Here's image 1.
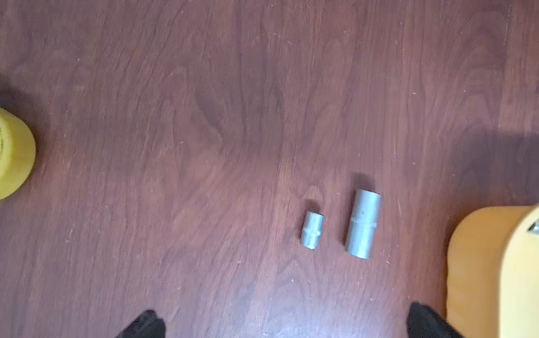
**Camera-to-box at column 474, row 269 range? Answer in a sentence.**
In camera coordinates, the box at column 474, row 269 has a depth of 18.0 centimeters.

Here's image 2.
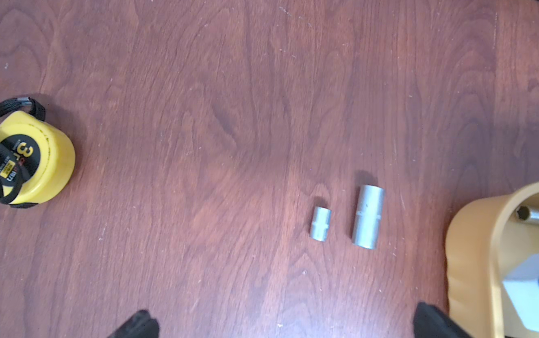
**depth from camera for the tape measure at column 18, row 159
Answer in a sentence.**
The range from the camera to the tape measure at column 18, row 159 is 20.3 centimeters.

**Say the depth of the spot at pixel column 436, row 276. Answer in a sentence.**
The spot at pixel column 436, row 276 is at a depth of 22.5 centimeters.

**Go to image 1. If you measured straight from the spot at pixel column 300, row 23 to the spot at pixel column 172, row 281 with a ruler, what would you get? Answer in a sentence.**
Measured in 3D, the distance from the spot at pixel column 300, row 23 to the spot at pixel column 172, row 281 is 21.0 centimeters.

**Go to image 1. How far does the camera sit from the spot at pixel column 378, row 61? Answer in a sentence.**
The camera's distance to the spot at pixel column 378, row 61 comes out to 22.0 centimeters.

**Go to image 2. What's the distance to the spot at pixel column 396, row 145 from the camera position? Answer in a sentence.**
The spot at pixel column 396, row 145 sits 23.6 centimeters from the camera.

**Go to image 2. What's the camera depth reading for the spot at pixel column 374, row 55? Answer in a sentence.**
The picture puts the spot at pixel column 374, row 55 at a depth of 24.2 centimeters.

